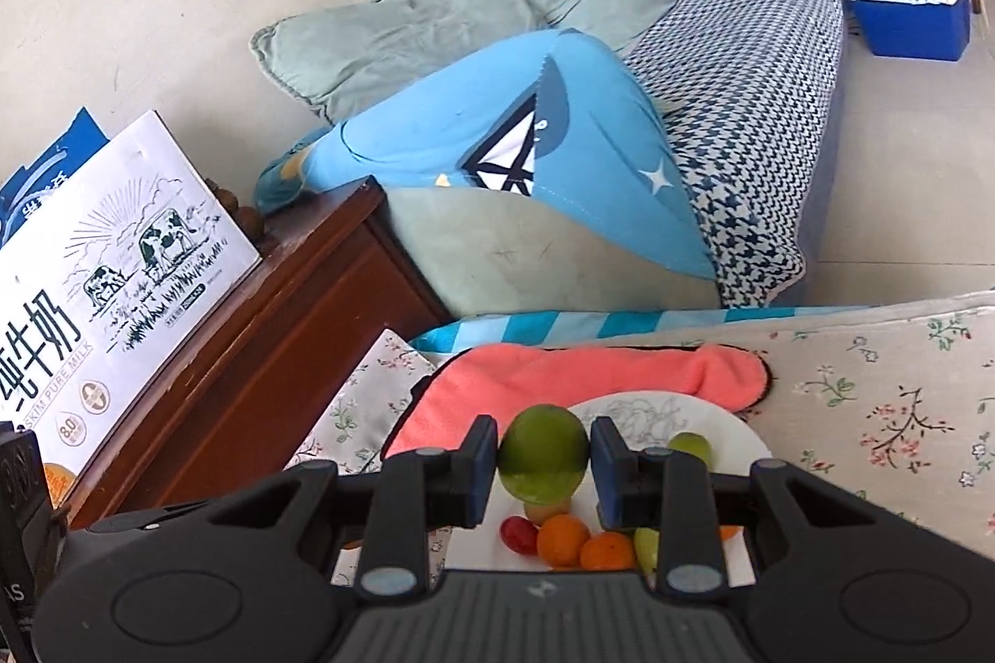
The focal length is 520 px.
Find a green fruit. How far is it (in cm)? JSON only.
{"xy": [545, 455], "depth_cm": 13.5}
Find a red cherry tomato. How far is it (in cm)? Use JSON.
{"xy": [518, 535], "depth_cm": 28.5}
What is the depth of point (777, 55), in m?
0.70
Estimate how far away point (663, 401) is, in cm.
32.1
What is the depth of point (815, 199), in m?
0.72
